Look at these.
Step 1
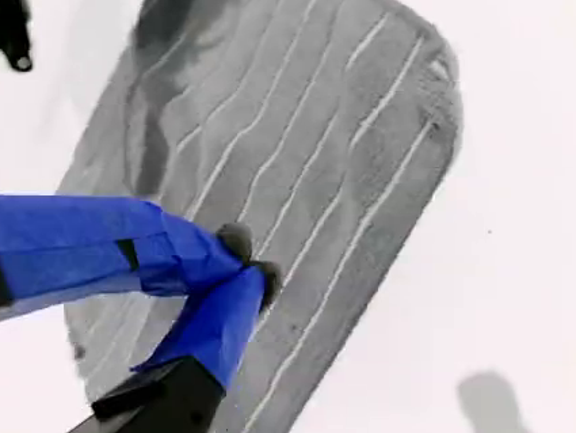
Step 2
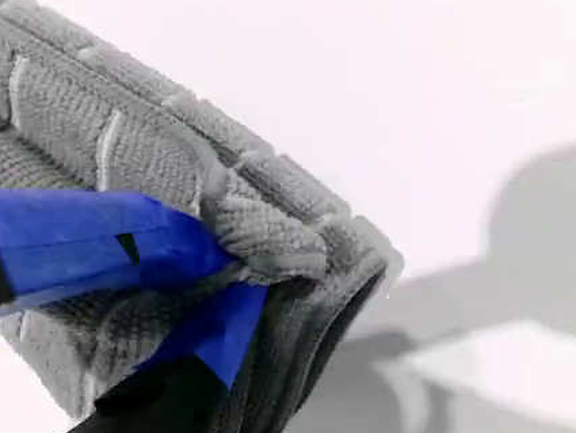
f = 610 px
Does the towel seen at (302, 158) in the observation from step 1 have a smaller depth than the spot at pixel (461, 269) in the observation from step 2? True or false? false
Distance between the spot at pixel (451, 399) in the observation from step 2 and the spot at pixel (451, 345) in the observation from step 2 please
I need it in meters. 0.015m
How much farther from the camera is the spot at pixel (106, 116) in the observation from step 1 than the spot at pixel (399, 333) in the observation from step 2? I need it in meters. 0.287m
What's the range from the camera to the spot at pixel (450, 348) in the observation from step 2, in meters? 0.169m
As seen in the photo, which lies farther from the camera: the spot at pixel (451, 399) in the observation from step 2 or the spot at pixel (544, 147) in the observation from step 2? the spot at pixel (451, 399) in the observation from step 2
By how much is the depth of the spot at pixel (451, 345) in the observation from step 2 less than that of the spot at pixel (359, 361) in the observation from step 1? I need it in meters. 0.076m
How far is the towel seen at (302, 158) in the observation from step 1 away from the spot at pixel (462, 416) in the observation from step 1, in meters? 0.135m
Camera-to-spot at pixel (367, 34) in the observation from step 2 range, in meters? 0.152m
